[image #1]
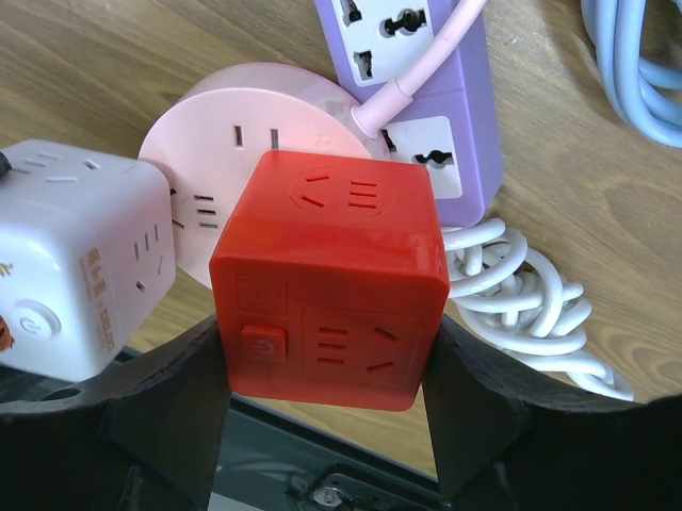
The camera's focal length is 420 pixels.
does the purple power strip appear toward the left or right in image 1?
right
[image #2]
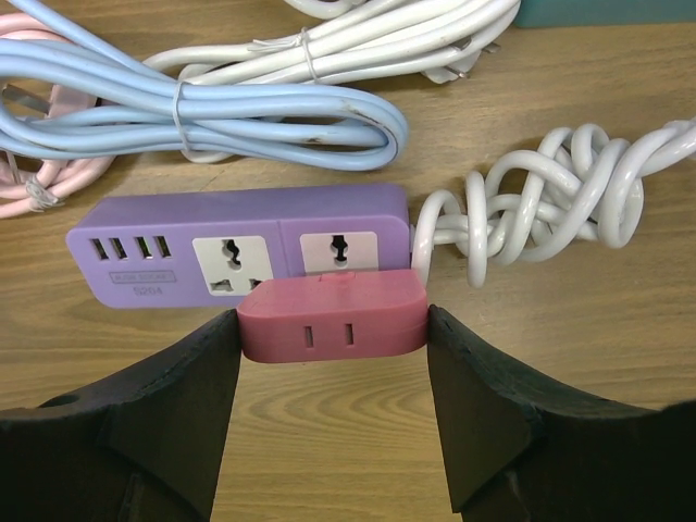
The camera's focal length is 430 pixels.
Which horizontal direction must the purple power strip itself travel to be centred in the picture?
right
